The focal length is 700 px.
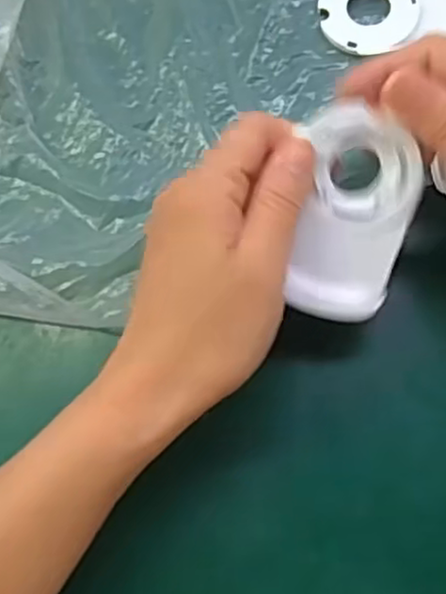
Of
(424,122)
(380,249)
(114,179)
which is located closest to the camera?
(424,122)

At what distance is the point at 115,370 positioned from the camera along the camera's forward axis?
0.265 metres

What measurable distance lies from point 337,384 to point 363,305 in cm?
5.2

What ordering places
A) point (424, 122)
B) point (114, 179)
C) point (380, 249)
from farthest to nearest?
point (114, 179) → point (380, 249) → point (424, 122)

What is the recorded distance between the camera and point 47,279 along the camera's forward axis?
333 millimetres

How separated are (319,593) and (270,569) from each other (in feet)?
0.071

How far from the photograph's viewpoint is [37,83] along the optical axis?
1.218ft

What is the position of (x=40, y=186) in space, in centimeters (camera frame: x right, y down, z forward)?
(-9.3, -5.6, 35.4)

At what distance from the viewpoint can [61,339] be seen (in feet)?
1.108

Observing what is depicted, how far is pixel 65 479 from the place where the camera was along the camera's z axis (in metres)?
0.255

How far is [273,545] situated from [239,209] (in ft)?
0.476

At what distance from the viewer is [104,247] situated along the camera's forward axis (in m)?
0.342

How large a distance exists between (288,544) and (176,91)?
8.69 inches

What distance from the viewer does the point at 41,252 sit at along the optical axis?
33.9 centimetres

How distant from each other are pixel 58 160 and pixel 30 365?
4.02 inches

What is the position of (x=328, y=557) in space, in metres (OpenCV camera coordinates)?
(0.044, 0.106, 0.304)

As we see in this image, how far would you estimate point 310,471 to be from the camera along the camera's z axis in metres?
0.314

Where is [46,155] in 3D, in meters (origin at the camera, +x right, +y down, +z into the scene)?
(-0.089, -0.072, 0.351)

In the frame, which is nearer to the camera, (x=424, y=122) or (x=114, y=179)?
(x=424, y=122)

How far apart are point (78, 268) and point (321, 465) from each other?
0.142 m

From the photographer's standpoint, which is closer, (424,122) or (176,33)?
(424,122)

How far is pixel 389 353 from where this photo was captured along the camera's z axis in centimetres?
32.4

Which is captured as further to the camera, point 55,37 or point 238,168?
point 55,37
